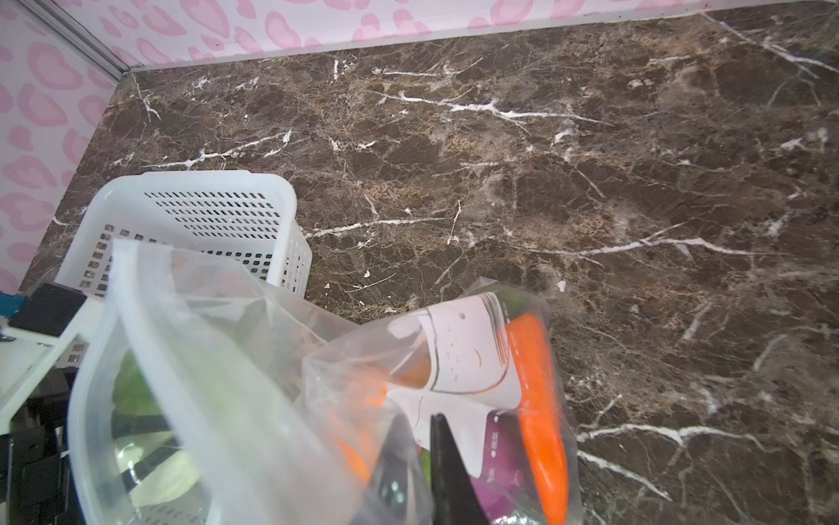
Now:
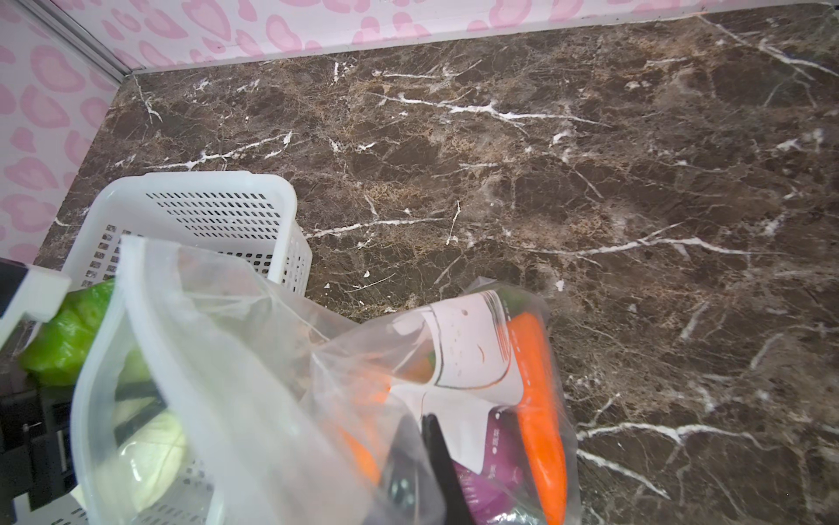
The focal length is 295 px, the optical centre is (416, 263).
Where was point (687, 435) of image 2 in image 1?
[689, 436]
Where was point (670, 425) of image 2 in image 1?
[672, 426]
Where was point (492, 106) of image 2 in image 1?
[493, 105]
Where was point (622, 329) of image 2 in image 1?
[624, 330]
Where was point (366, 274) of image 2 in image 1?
[366, 274]
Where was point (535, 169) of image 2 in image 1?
[537, 168]
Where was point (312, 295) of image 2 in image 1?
[312, 295]
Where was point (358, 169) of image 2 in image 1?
[359, 168]
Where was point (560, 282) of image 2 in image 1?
[562, 283]
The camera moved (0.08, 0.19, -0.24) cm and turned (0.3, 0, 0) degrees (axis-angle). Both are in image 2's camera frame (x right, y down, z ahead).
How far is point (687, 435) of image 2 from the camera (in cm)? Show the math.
In image 1: (689, 436)
Lens distortion: small, but non-square pixels can throw off triangulation
Depth by eye ≈ 25.5 cm
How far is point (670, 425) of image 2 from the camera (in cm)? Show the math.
In image 1: (672, 426)
Lens distortion: small, but non-square pixels can throw off triangulation
Depth by eye ≈ 26.0 cm
